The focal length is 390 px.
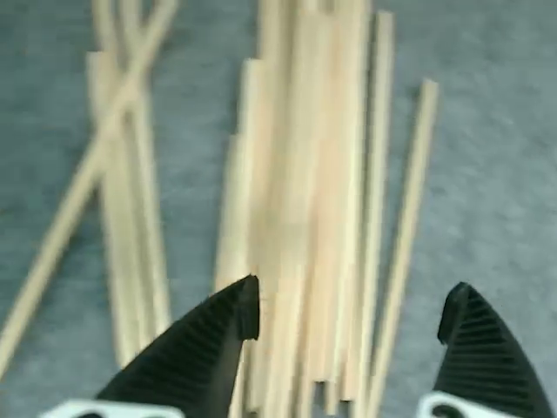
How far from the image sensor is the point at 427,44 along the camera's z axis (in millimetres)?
195

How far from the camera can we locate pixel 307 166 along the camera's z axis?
0.18 m

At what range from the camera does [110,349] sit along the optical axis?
0.16 m

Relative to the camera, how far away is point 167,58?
6.81 inches

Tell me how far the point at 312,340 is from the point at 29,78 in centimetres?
16.3

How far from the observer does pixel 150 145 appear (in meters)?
0.17

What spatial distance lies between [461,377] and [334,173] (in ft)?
0.37

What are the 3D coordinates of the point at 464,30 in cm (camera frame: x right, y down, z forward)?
(8.8, -9.1, 19.9)

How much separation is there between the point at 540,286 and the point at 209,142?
0.18 meters

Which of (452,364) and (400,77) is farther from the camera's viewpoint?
(400,77)

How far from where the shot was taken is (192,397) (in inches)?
3.18

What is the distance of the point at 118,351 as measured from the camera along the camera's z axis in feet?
0.53

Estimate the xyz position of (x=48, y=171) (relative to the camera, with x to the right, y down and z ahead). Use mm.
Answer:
(-99, -15, 162)

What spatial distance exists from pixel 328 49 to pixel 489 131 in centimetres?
9.1

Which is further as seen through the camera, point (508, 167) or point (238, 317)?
point (508, 167)

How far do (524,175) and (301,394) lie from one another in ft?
0.51

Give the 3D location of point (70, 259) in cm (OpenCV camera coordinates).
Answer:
(-9.0, 2.0, 16.2)

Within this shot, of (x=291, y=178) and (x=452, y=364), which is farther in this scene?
(x=291, y=178)

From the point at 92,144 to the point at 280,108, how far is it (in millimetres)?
82

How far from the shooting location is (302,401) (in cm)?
17.5

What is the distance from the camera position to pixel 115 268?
6.39 inches
